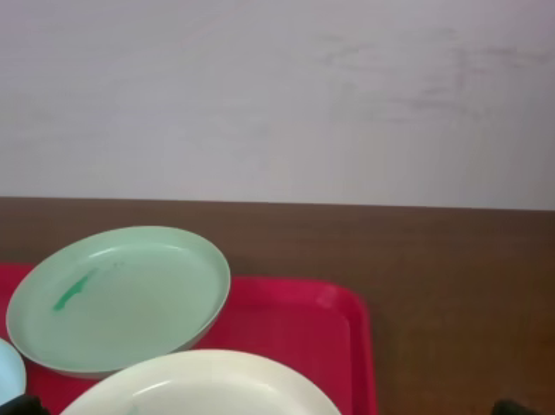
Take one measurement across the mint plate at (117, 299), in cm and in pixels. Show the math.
Actual span ≈ 18.8 cm
Edges: (9, 335), (227, 262)
Apparent span = √((227 − 9)² + (335 − 262)²) = 230 px
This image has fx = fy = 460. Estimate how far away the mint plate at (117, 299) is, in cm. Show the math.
Depth = focal length × actual span / apparent span = 460 × 18.8 / 230 = 37.6 cm
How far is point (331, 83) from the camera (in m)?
0.541
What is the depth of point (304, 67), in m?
0.536
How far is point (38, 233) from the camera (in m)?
0.562
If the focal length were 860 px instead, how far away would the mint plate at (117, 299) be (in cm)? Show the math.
Depth = focal length × actual span / apparent span = 860 × 18.8 / 230 = 70.3 cm
